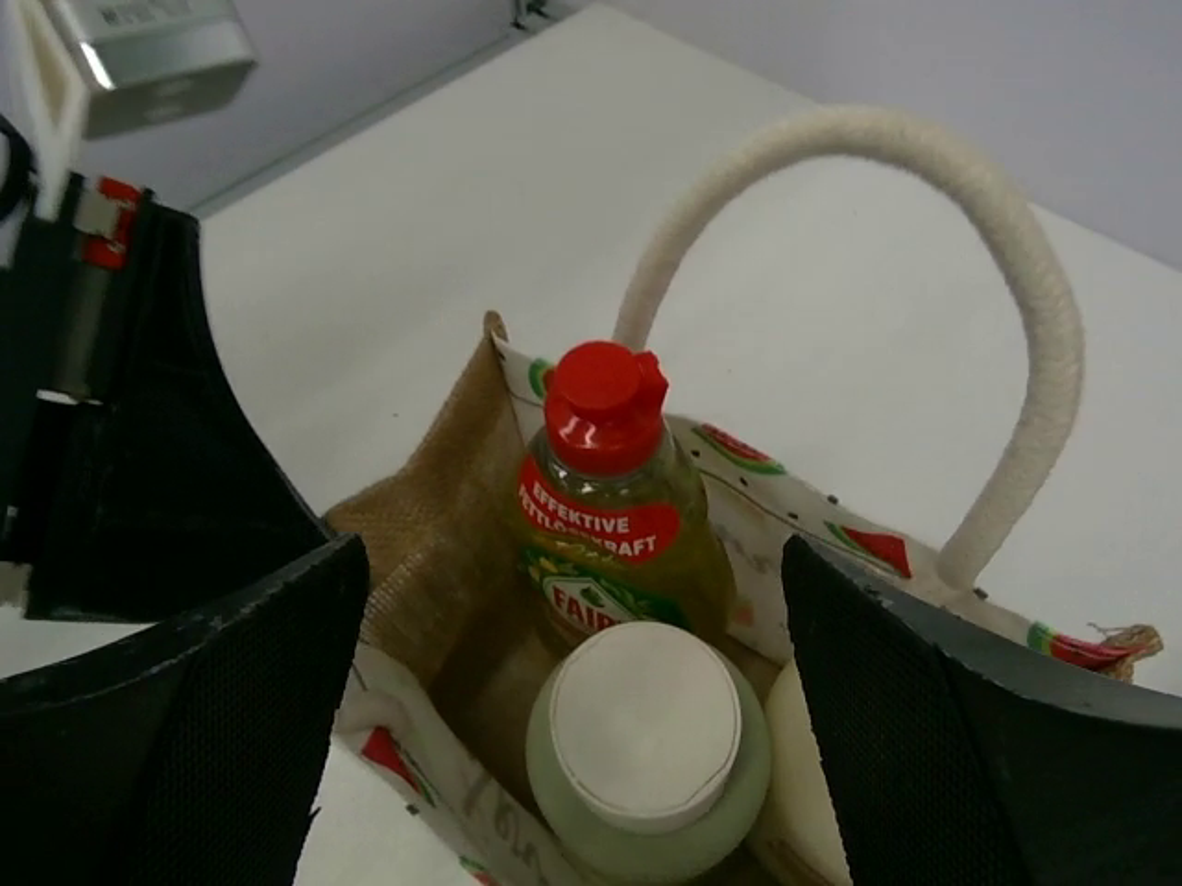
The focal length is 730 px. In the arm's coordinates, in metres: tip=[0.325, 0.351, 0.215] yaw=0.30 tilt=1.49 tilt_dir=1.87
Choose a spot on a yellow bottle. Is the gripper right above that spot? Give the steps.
Yellow bottle: at (610, 536)
Where the gripper would land: (582, 630)
Gap right in the picture ≈ 0.007 m
Gap up in the picture ≈ 0.022 m
Picture right, in the arm's axes = (cos(yaw), sin(yaw)) = (cos(0.30), sin(0.30)) = (0.955, 0.296)
Picture up, in the arm's axes = (-sin(yaw), cos(yaw)) = (-0.296, 0.955)
Move = gap right × picture right + gap up × picture up = 0.007 × (0.955, 0.296) + 0.022 × (-0.296, 0.955) = (0.000, 0.023) m
Goal = tip + move = (0.325, 0.351) + (0.000, 0.023) = (0.325, 0.374) m
Distance to move = √(0.000² + 0.023²) = 0.023 m
Lined up (within 0.02 m)? 0.023 ≥ 0.02, so no
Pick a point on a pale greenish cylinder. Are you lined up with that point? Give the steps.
Pale greenish cylinder: at (647, 748)
Where the gripper would land: (582, 630)
Gap right in the picture ≈ 0.015 m
Gap up in the picture ≈ -0.030 m
Picture right, in the arm's axes = (cos(yaw), sin(yaw)) = (cos(0.30), sin(0.30)) = (0.955, 0.296)
Picture up, in the arm's axes = (-sin(yaw), cos(yaw)) = (-0.296, 0.955)
Move = gap right × picture right + gap up × picture up = 0.015 × (0.955, 0.296) + (-0.030) × (-0.296, 0.955) = (0.023, -0.024) m
Goal = tip + move = (0.325, 0.351) + (0.023, -0.024) = (0.348, 0.327) m
Distance to move = √(0.023² + (-0.024)²) = 0.033 m
Lined up (within 0.02 m)? 0.033 ≥ 0.02, so no
